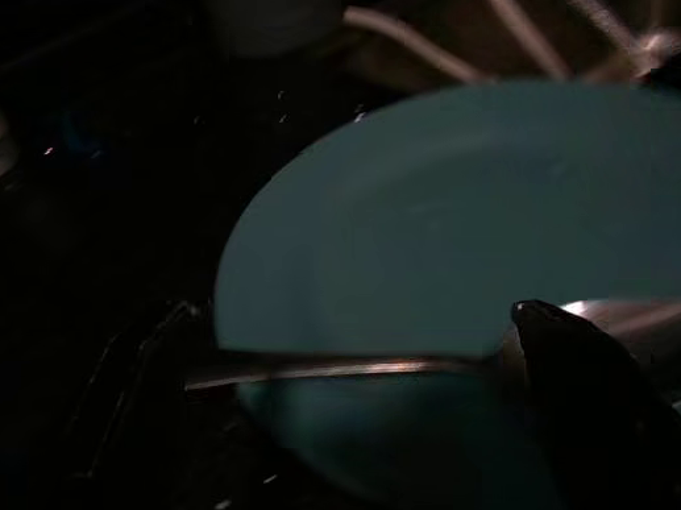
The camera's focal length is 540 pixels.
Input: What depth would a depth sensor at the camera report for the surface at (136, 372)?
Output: 7.6 centimeters
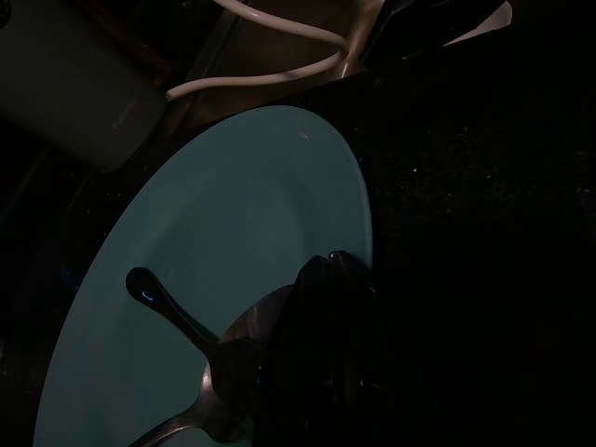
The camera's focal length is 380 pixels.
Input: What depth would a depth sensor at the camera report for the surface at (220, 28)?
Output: 43.8 centimeters
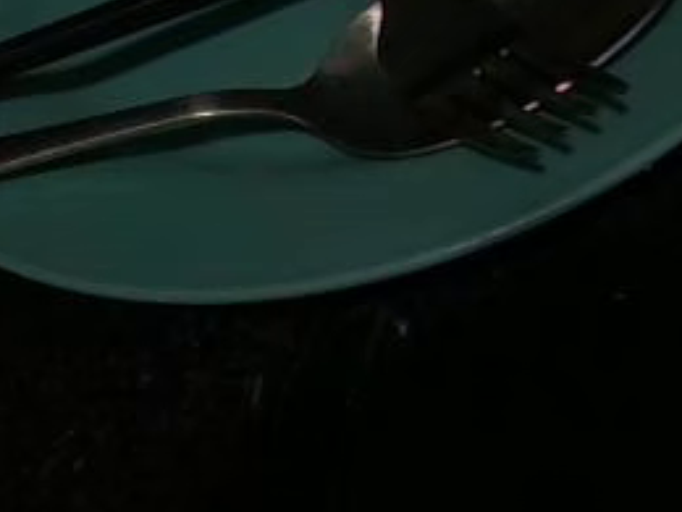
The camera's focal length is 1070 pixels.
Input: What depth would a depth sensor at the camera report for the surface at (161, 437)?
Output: 16.5 centimeters
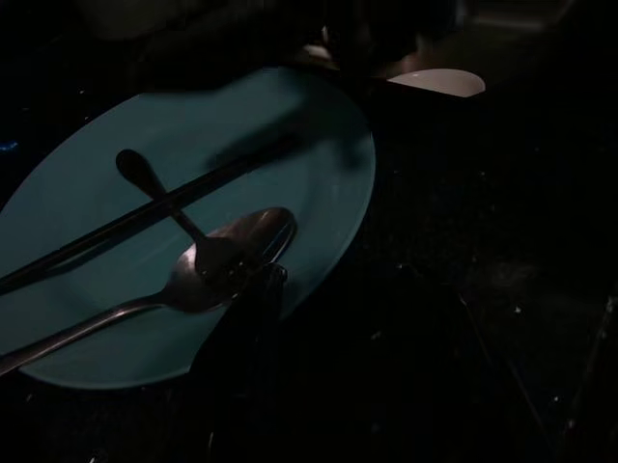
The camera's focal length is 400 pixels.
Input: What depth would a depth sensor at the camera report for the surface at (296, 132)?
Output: 21.1 centimeters
